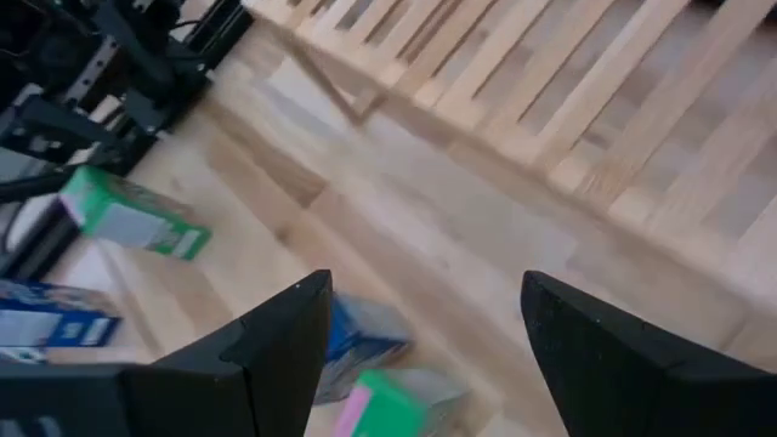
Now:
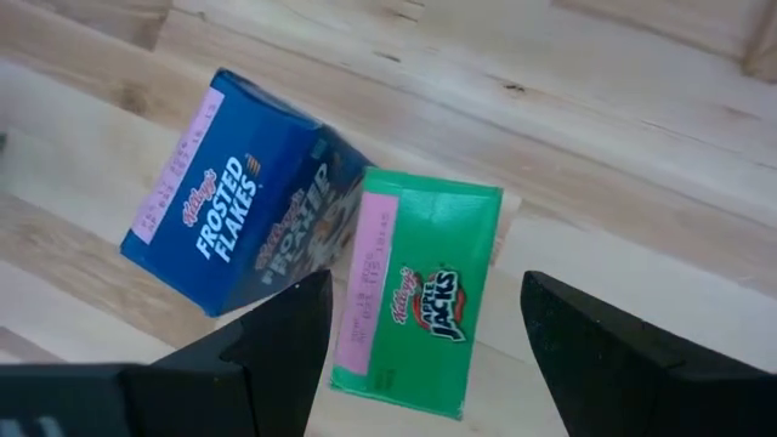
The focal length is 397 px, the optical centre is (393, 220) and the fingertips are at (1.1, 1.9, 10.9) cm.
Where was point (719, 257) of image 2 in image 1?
out of view
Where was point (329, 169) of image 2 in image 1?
[358, 348]
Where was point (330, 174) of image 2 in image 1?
[358, 350]
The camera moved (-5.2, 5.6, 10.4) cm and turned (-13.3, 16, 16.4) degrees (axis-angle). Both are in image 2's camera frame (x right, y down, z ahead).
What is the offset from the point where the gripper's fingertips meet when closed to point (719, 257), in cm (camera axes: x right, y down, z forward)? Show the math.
In image 1: out of view, so can't triangulate
Estimated depth ≈ 20.7 cm
Right of the camera ≈ 17.2 cm
Down from the camera ≈ 2.0 cm
From the fingertips = (right, down, depth) − fingertips = (17.2, 2.0, 20.7) − (1.1, 1.9, 10.9) = (16.1, 0.1, 9.8) cm
Between the fingers? no
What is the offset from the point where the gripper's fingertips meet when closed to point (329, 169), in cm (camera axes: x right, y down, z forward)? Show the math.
In image 1: (358, 348)
Lens distortion: small
Without the rotation = (358, 348) rotated by (13.3, -16, -16.4) degrees = (272, 277)
Shift in y = 277 − 169 = 108 px
Pixels from centre = 277 − 220 = 57 px
Depth = (focal length × move down − pixels from centre × move ahead) / shift = (397 × 5.6 − 57 × 10.4) / 108 = (2223.2 − 592.8) / 108 = 1630.4 / 108 = 15.1 cm
Right of the camera = (x − centre x) × depth / focal length = (329 − 393) × 15.1 / 397 = -2.4 cm
Down from the camera = (y − centre y) × depth / focal length = (169 − 220) × 15.1 / 397 = -1.9 cm
From the fingertips = (right, down, depth) − fingertips = (-2.4, -1.9, 15.1) − (1.1, 1.9, 10.9) = (-3.5, -3.8, 4.2) cm
Between the fingers? no
